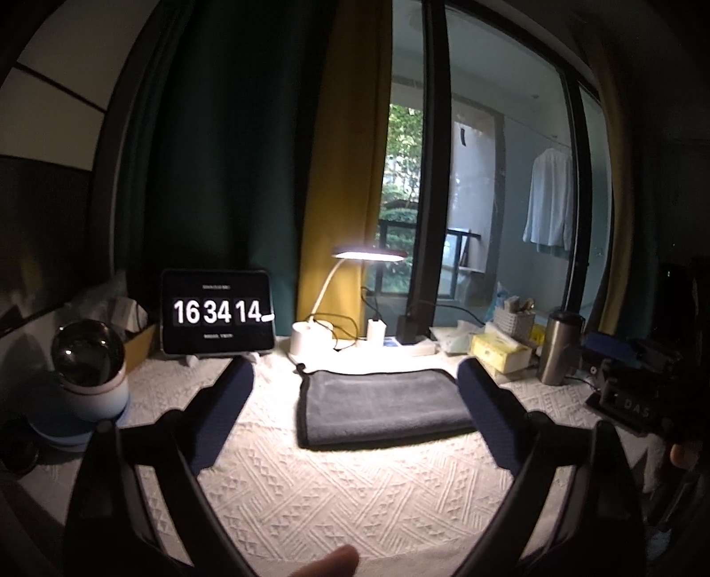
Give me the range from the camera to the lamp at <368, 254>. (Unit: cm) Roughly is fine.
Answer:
It's roughly 43 cm from the lens.
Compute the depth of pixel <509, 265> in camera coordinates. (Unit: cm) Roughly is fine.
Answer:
228 cm, roughly.
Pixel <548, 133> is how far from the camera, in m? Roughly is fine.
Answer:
It's 1.81 m away.
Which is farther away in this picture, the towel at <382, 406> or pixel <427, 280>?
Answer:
Pixel <427, 280>, by depth.
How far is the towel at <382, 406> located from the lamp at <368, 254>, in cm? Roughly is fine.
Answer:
approx 25 cm
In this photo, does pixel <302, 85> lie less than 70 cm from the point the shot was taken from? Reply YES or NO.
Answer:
YES.
